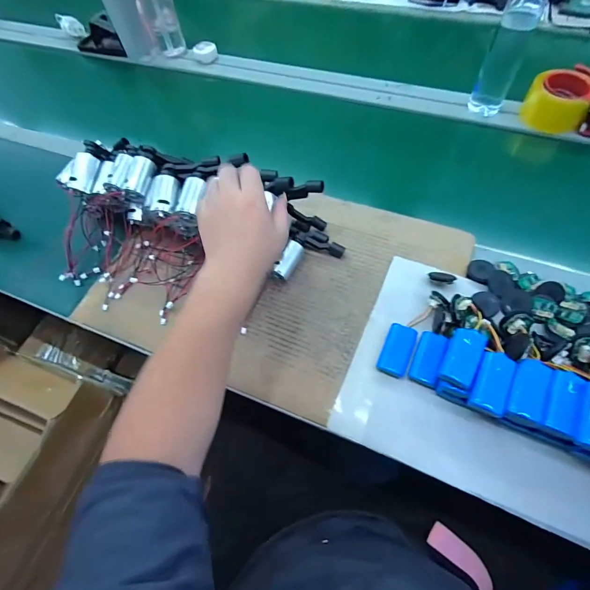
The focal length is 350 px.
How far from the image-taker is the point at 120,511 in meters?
0.249

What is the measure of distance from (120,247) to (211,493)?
415mm

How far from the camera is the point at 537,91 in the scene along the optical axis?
2.112 ft

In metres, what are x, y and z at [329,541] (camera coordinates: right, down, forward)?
(0.045, 0.320, 0.454)

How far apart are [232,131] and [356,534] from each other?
873 millimetres

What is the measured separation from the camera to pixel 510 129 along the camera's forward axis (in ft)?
2.288

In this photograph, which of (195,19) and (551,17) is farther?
(195,19)

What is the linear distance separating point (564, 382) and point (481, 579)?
27.8cm

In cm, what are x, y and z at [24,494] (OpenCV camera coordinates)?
(-34.7, 25.5, 44.7)

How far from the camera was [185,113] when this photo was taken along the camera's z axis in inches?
35.21

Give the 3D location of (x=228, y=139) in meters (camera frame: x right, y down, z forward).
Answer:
(-0.170, -0.397, 0.890)

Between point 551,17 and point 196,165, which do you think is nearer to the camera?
point 196,165

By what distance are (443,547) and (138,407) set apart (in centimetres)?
44.2

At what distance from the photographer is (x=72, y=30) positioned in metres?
0.939

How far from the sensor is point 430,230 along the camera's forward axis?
0.560m

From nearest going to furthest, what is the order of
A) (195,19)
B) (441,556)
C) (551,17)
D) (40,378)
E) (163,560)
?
1. (163,560)
2. (441,556)
3. (40,378)
4. (551,17)
5. (195,19)

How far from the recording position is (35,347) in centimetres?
79.4

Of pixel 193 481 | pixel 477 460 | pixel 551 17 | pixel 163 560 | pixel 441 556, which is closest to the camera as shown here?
pixel 163 560

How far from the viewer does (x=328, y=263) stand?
1.797ft

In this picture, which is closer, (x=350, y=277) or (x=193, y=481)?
(x=193, y=481)

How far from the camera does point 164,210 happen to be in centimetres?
47.4

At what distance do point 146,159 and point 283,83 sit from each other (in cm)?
44.2

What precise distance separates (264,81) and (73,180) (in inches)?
19.69
